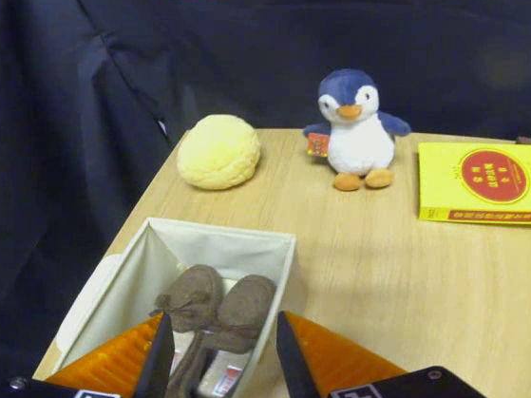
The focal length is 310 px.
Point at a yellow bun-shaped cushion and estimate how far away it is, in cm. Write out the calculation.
Position in the image: (218, 152)
Edge pixels: (176, 156), (260, 149)
Size in the image = √((260 - 176)² + (156 - 149)²) = 84 px
Physical size ≈ 16.1 cm
Distance = focal length · physical size / size in the image = 310 · 16.1 / 84 = 59.4 cm
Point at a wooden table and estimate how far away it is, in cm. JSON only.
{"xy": [442, 303], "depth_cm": 33.6}
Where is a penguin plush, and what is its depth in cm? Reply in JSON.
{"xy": [356, 132], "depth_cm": 48.3}
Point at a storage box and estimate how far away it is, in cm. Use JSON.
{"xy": [138, 270], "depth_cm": 37.3}
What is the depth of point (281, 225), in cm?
53.2
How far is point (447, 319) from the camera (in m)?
0.314
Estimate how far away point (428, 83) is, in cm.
54.4
